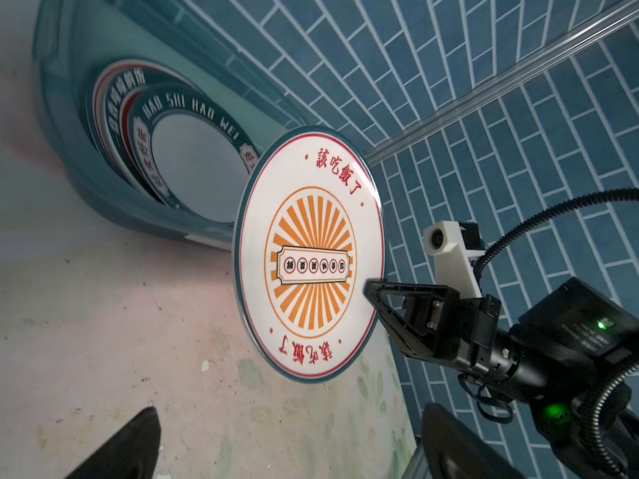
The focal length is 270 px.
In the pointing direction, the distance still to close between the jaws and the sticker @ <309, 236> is 0.12m.
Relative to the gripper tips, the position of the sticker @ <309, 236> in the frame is higher.
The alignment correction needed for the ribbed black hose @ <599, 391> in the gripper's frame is 0.25m right and 0.10m down.
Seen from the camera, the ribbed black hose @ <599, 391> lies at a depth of 0.22m.
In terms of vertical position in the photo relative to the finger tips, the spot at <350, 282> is further up.
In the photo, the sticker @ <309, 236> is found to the right of the gripper.
